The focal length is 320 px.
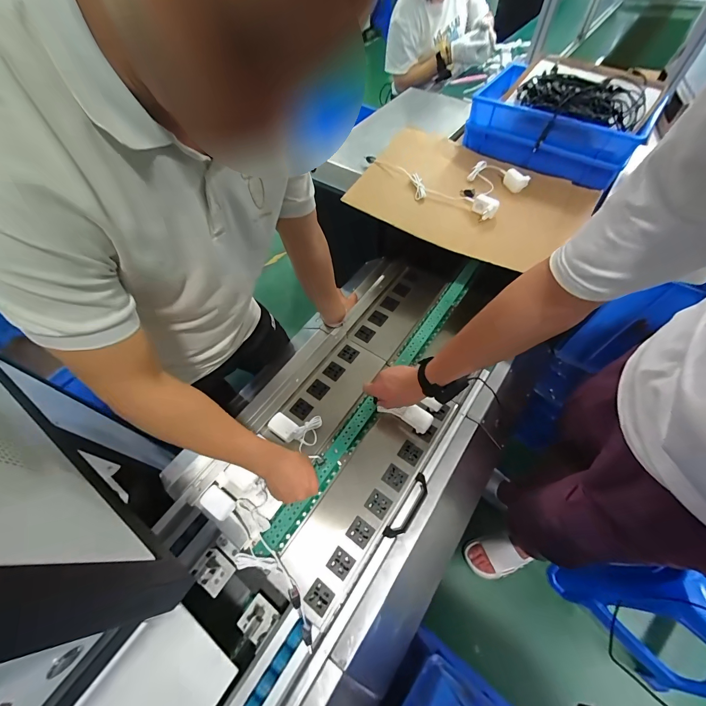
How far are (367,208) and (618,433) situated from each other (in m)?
0.690

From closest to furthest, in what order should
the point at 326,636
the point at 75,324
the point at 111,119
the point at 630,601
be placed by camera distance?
the point at 111,119
the point at 75,324
the point at 326,636
the point at 630,601

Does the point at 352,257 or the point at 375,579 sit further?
the point at 352,257

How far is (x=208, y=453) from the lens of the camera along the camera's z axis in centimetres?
47.9

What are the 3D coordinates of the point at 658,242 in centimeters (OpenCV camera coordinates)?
(25.8, -9.3, 27.3)

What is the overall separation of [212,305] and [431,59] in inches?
62.83

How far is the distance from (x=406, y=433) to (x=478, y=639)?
32.34 inches

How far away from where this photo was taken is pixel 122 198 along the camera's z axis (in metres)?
0.315

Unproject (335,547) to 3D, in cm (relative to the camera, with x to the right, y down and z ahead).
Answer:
(-3.3, 35.6, 59.2)

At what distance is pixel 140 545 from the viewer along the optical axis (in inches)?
15.60

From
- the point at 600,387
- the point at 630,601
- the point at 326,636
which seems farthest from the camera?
the point at 630,601

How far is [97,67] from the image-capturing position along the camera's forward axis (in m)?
0.258

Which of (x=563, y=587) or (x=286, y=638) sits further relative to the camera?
(x=563, y=587)

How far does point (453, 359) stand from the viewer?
1.680ft

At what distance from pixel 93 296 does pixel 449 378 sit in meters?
0.494

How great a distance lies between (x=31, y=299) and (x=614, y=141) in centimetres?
116.7

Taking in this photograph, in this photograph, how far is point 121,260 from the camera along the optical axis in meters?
0.338

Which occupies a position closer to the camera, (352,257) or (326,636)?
(326,636)

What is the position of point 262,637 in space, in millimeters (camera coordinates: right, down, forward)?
(-168, 529, 600)

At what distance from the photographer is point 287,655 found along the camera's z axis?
1.806 feet

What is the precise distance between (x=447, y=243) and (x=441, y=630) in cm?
117.7

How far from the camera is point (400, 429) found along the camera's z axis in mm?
711

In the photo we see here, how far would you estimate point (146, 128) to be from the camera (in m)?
0.297
